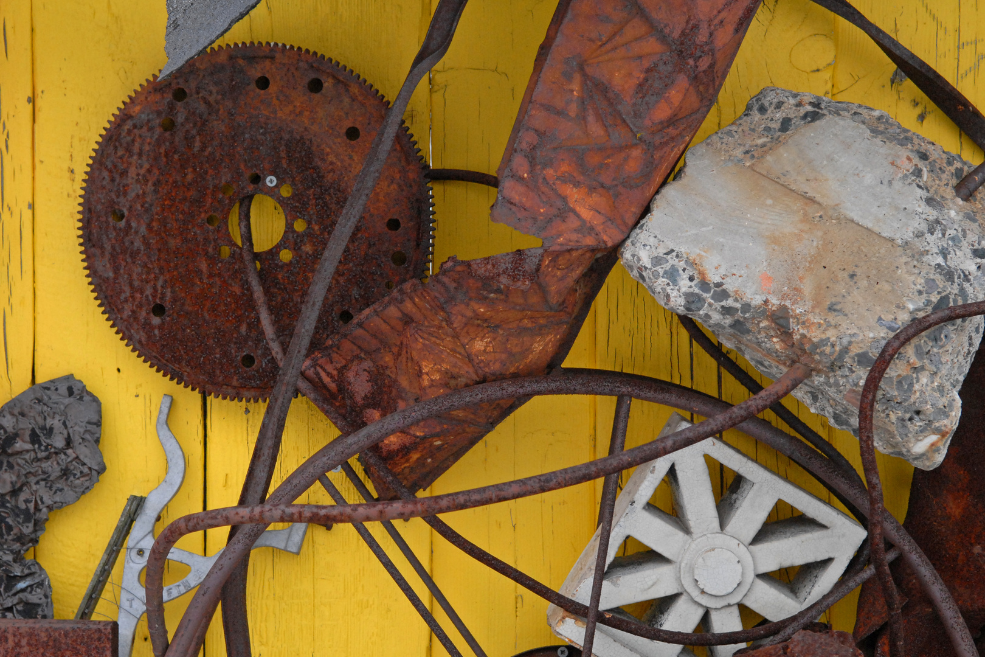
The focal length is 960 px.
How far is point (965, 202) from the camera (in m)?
0.76
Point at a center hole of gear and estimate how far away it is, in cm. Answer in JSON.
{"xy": [260, 222], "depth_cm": 91.7}
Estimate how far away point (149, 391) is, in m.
0.91
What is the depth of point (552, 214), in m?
0.72
